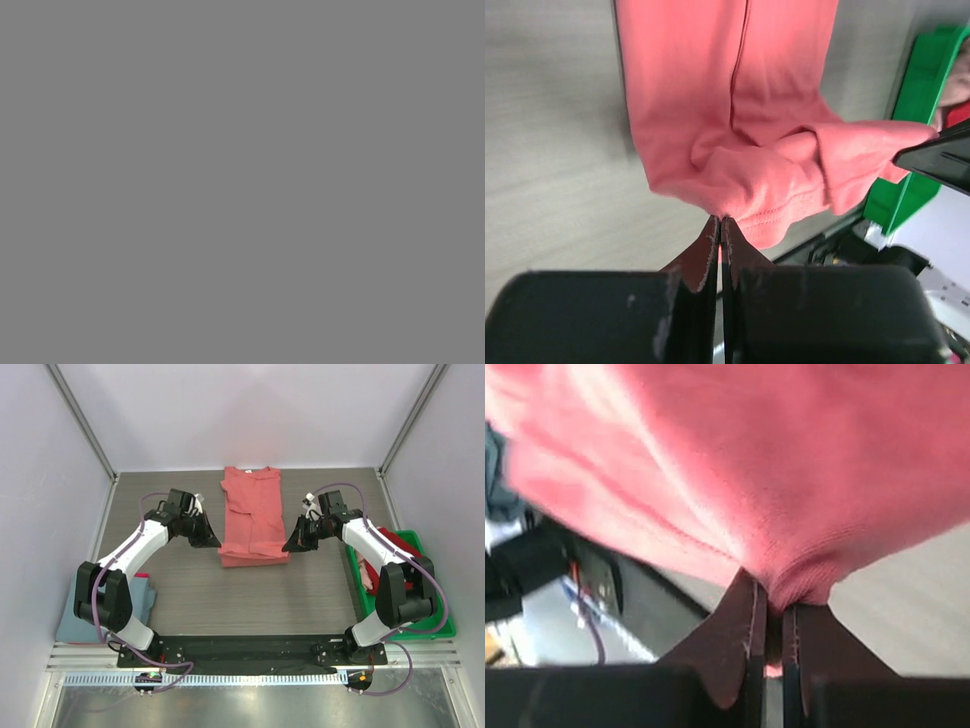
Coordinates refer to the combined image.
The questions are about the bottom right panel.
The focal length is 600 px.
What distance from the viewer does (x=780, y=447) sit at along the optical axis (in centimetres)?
16.6

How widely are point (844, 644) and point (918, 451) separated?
0.12 meters

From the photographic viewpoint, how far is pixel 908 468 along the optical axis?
0.17 metres

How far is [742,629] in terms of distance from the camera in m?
0.10

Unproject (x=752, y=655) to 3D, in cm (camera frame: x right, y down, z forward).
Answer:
(0.4, 1.6, 8.9)

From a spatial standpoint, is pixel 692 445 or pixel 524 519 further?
pixel 524 519

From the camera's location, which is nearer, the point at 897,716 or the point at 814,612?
the point at 897,716

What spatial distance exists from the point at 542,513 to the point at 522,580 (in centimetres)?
7.5

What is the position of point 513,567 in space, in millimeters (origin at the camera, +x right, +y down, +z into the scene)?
(-200, 20, 589)

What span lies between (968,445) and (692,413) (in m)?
0.09

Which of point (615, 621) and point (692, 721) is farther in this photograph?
point (615, 621)

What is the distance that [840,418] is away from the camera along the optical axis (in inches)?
7.74

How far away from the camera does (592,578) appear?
2.009 feet

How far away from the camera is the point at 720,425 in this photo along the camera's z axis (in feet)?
0.55

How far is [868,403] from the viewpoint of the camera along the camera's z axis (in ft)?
0.69

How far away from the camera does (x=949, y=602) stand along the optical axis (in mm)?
274

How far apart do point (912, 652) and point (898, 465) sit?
0.16m

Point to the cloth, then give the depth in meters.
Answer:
[804,444], 0.172 meters
